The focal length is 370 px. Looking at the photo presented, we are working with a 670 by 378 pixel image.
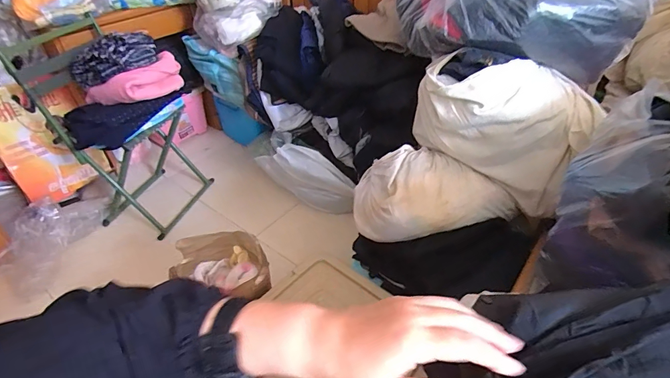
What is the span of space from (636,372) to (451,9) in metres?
0.75

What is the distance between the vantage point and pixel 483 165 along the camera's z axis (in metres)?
0.84

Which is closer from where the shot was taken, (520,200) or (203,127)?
(520,200)

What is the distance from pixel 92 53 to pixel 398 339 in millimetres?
1284

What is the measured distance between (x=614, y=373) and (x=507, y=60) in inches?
24.84

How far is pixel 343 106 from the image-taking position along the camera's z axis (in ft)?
4.39

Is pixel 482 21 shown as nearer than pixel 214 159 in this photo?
Yes

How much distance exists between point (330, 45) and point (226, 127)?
969 millimetres

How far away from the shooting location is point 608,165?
1.897 feet

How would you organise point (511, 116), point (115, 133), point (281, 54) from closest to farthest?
point (511, 116) → point (115, 133) → point (281, 54)

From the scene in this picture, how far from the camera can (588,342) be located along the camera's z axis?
319 millimetres

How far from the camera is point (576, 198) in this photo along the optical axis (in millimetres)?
603

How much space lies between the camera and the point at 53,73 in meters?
1.20

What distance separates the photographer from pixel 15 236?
1312 mm

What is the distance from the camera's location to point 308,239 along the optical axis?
1480 millimetres

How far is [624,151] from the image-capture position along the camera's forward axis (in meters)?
0.57

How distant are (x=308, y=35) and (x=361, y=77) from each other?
0.28m

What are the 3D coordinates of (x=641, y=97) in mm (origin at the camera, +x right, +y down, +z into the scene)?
(516, -154, 633)

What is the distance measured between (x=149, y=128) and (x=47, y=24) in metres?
0.54

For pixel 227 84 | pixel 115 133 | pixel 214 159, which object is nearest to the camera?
pixel 115 133

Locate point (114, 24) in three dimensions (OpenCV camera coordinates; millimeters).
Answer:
(-869, -646, 1455)

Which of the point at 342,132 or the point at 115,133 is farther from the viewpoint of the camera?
the point at 342,132

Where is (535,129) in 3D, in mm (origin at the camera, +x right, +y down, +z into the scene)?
(408, -120, 762)
